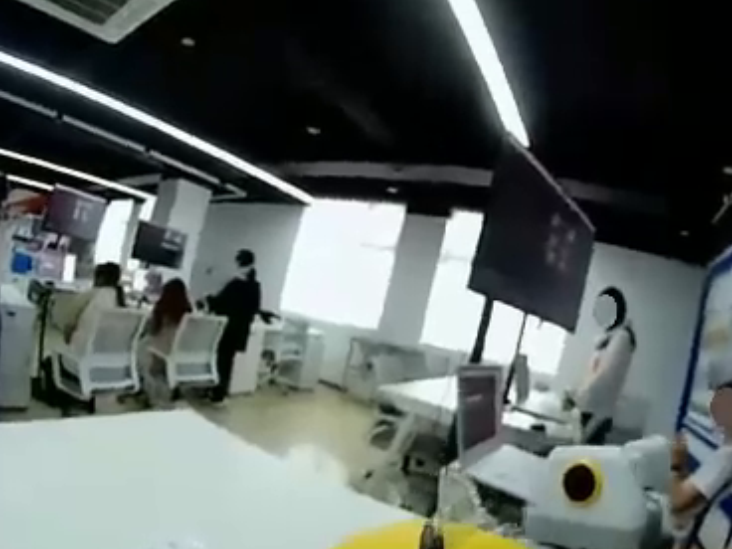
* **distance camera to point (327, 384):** 5.22 metres
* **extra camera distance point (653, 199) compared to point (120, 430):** 2.25 metres
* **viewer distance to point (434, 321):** 4.93 metres
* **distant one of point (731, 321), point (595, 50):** point (731, 321)
